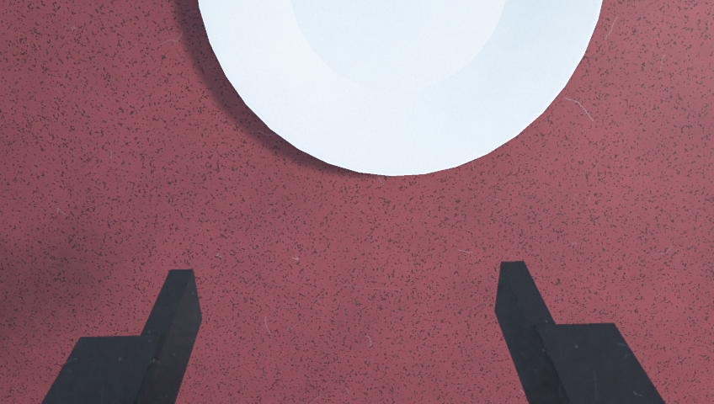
What's the distance from my viewpoint to pixel x=576, y=273?
1) 5.8 inches 2) 3.7 inches 3) 14.0 inches 4) 9.0 inches
Answer: 3) 14.0 inches
camera to pixel x=105, y=321 distance pls
1) 4.5 inches 2) 8.1 inches 3) 14.4 inches 4) 2.6 inches
Answer: 3) 14.4 inches
Depth to pixel x=31, y=14, please.
1) 12.3 inches 2) 5.9 inches
Answer: 1) 12.3 inches
Determine the distance from pixel x=105, y=321 to pixel x=327, y=204.
1) 6.5 inches 2) 14.3 inches 3) 68.3 inches 4) 31.2 inches
Answer: 1) 6.5 inches
Report the depth value at pixel x=243, y=155.
1) 25.0 inches 2) 13.2 inches 3) 7.0 inches 4) 3.7 inches
Answer: 2) 13.2 inches
What depth would a depth sensor at the camera report for pixel x=669, y=38?
1) 21.0 inches 2) 12.4 inches 3) 35.4 inches 4) 59.9 inches
Answer: 2) 12.4 inches
Please verify whether the lens is less than 27 inches from pixel x=45, y=287.
1) No 2) Yes
Answer: 2) Yes
